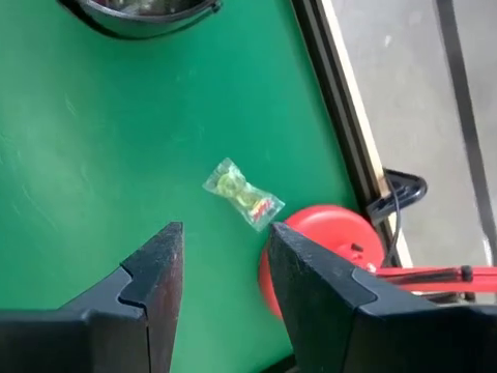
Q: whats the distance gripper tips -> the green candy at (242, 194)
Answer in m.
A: Approximately 0.246 meters.
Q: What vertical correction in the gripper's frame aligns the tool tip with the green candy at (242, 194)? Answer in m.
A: Down: 0.078 meters.
